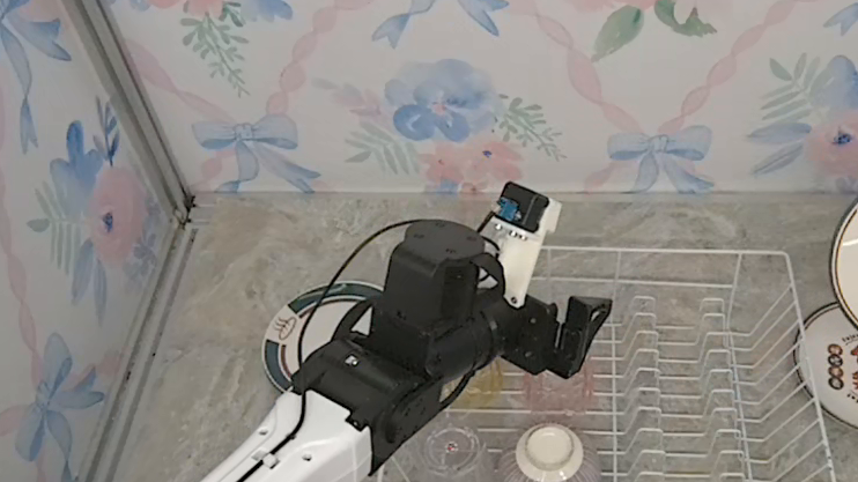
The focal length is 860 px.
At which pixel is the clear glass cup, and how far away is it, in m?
(451, 449), 0.861 m
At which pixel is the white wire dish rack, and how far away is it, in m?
(692, 395), 1.025 m
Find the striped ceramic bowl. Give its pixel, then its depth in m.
(549, 454), 0.893 m
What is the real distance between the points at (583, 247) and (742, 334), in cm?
24.7
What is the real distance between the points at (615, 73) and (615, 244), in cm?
22.7
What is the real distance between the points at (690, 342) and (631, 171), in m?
0.290
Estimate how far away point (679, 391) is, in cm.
103.3
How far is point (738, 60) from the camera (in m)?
1.097
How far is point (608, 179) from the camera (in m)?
1.248
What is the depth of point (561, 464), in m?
0.885
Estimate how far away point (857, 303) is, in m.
0.852
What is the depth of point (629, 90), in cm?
112.7
